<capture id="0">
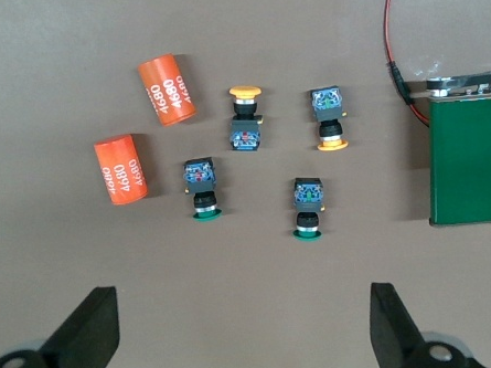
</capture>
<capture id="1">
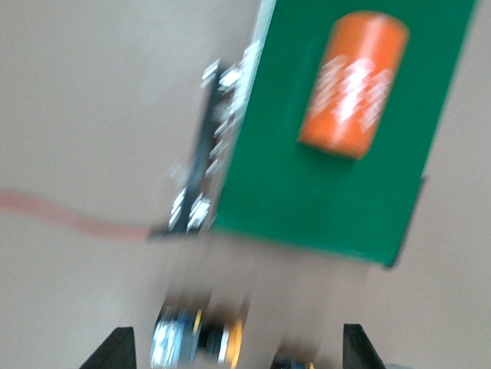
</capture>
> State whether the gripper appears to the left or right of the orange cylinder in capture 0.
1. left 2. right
2
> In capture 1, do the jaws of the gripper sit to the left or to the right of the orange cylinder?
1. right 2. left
2
